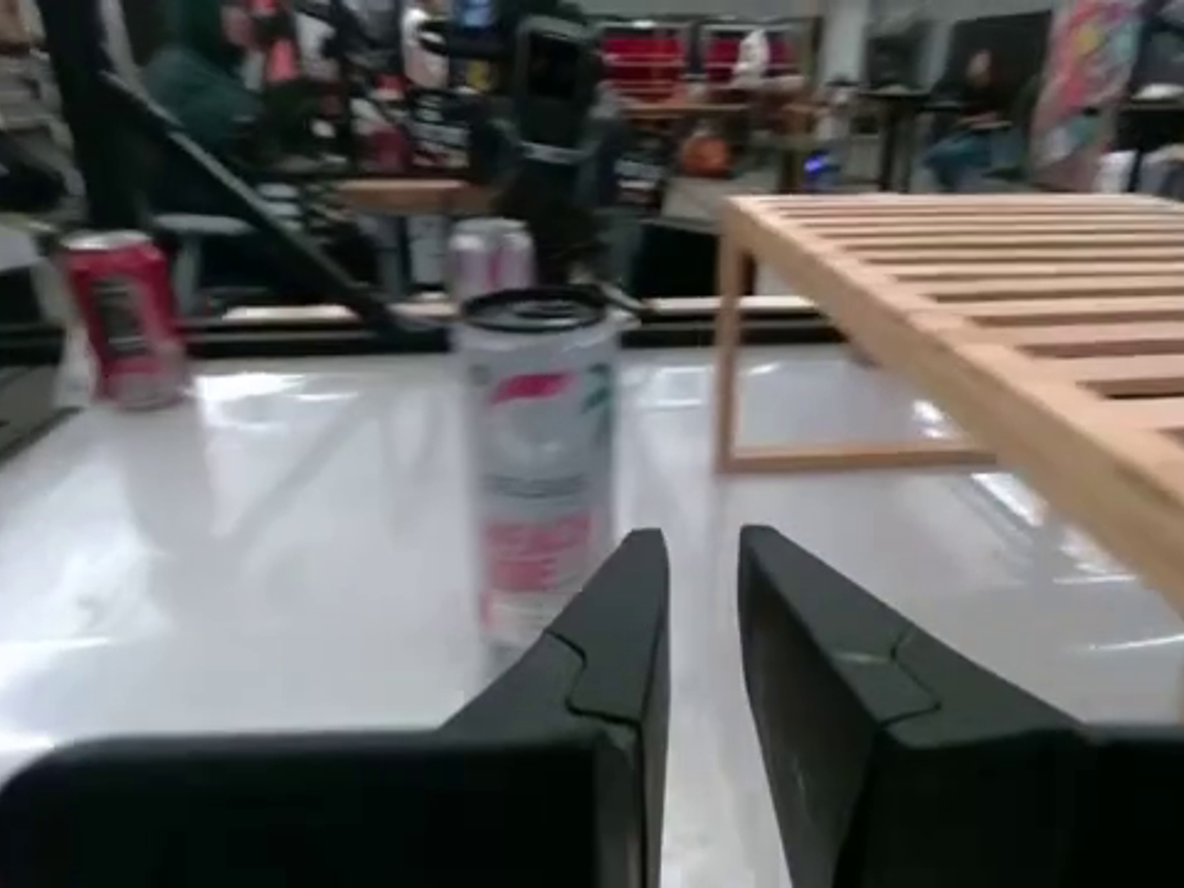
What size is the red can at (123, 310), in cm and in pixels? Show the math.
Real size ≈ 13.3 cm
Endpoints: (108, 232), (144, 409)
Size in the image = √((144 − 108)² + (409 − 232)²) = 181 px
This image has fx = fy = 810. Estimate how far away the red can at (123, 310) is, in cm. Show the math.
Distance = focal length × real size / size in the image = 810 × 13.3 / 181 = 59.5 cm
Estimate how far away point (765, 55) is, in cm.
476.9
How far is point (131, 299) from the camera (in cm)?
59.2
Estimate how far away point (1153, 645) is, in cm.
35.6
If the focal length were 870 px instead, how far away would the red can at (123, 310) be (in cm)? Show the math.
Distance = focal length × real size / size in the image = 870 × 13.3 / 181 = 63.9 cm
